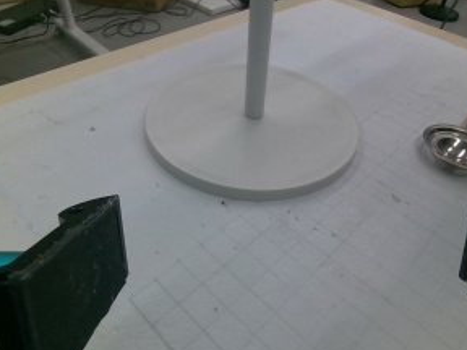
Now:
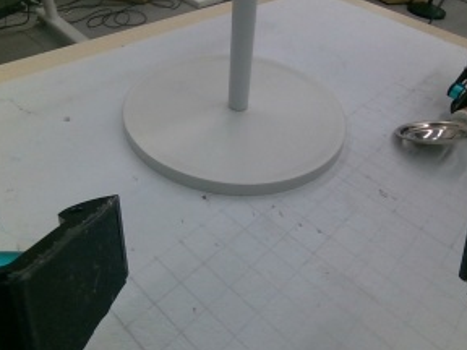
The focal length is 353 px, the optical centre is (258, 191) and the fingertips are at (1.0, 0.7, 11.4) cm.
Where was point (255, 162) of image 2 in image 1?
[271, 169]
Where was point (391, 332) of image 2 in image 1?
[404, 333]
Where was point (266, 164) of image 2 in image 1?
[282, 171]
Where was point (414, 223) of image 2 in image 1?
[427, 227]
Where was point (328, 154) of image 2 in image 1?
[342, 161]
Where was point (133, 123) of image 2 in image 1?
[155, 133]
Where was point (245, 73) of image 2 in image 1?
[261, 81]
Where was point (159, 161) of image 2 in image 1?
[180, 168]
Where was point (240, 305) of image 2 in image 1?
[259, 305]
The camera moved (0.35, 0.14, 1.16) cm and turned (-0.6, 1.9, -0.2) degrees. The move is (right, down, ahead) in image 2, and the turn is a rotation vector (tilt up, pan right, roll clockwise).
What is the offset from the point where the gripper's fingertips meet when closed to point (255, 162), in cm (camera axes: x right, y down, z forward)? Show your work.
Same point in image 1: (271, 169)
Lens distortion: small
Corrected for the turn = (271, 169) rotated by (0.6, -1.9, 0.2) degrees = (259, 165)
Shift in x = 259 - 255 = 4 px, too small to triangulate
Estimated depth ~ 28.5 cm
Right of the camera = (x - centre x) * depth / focal length = (255 - 258) * 28.5 / 353 = -0.2 cm
Down from the camera = (y - centre y) * depth / focal length = (162 - 191) * 28.5 / 353 = -2.3 cm
From the fingertips = (right, down, depth) - fingertips = (-0.2, -2.3, 28.5) - (1.0, 0.7, 11.4) = (-1.2, -3.0, 17.1) cm
Would closing now pinch that exact spot? no
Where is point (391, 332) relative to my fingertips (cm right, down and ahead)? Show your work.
Same point in image 1: (404, 333)
Lens distortion: small
Corrected for the turn = (404, 333) rotated by (0.6, -1.9, 0.2) degrees = (389, 327)
Shift in y = 327 - 332 = -5 px, too small to triangulate
Estimated depth ~ 21.2 cm
Right of the camera ~ 8.1 cm
Down from the camera ~ 8.6 cm
From the fingertips = (right, down, depth) - fingertips = (8.1, 8.6, 21.2) - (1.0, 0.7, 11.4) = (7.1, 7.9, 9.8) cm
Would closing now pinch that exact spot? no
